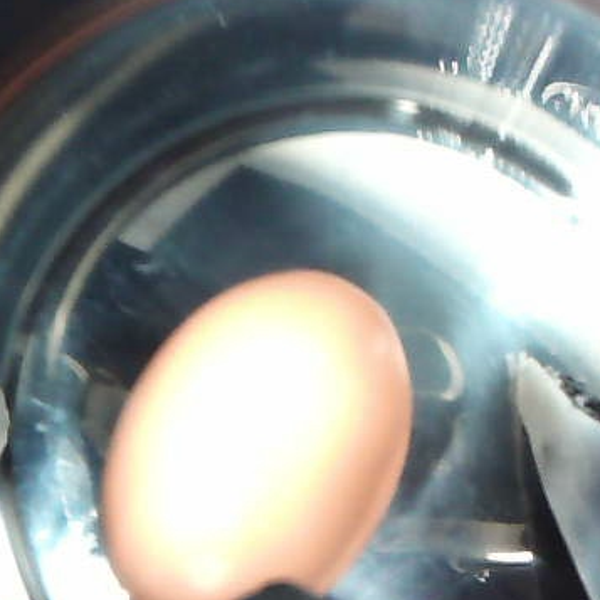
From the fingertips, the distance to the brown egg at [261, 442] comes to 0.037 m.
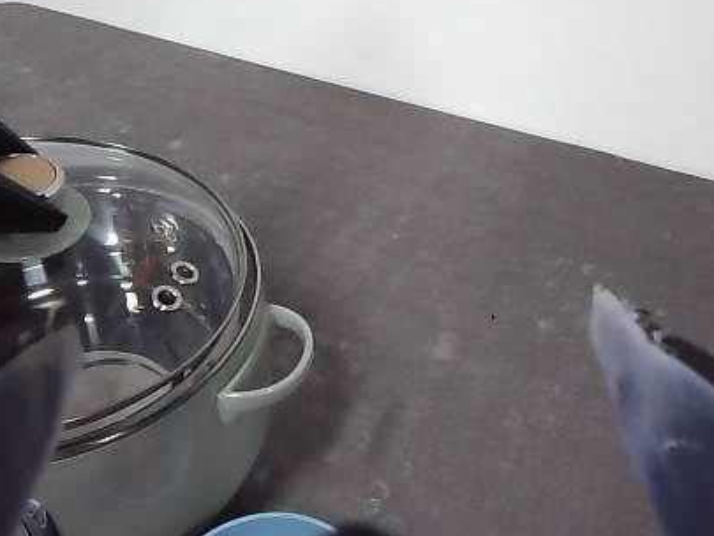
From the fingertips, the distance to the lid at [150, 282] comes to 0.422 m.
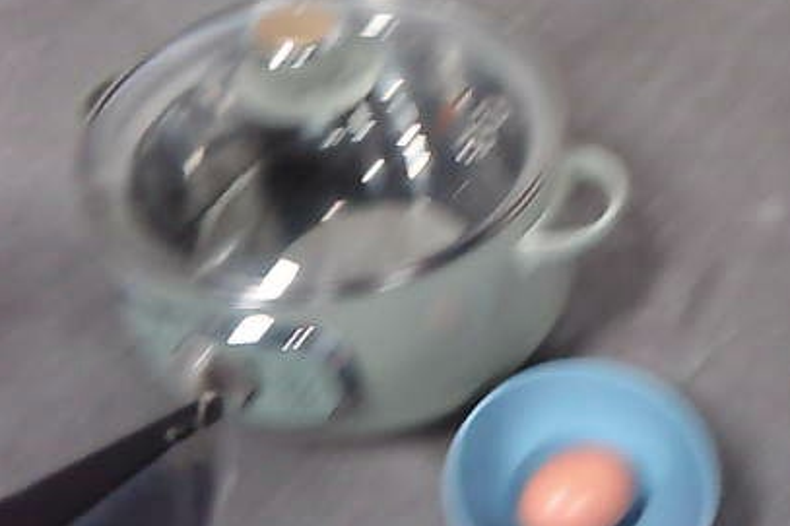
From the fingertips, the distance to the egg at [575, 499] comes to 0.285 m.
